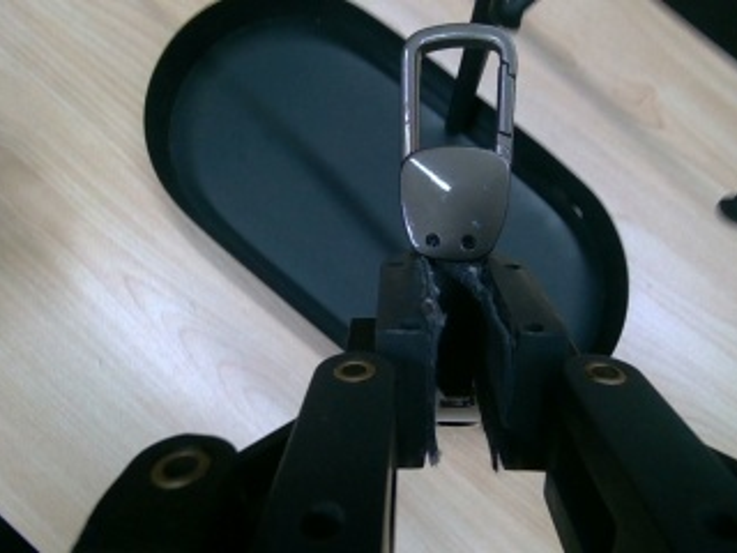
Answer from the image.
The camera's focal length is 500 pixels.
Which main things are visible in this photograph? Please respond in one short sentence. The photograph shows a gripper, a metal carabiner keychain and a tray on a wood-grain surface.
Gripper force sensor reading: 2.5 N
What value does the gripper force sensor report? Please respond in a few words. 2.5 N
Kindly provide the distance between point <314, 275> and the carabiner keychain at <457, 173>. Roughly is fine. 8 inches
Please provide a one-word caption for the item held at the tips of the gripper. Carabiner
What's the depth of the carabiner keychain at <457, 173> in this frame? Roughly is fine. 4 inches
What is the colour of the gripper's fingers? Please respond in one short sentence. The gripper's fingers are black.
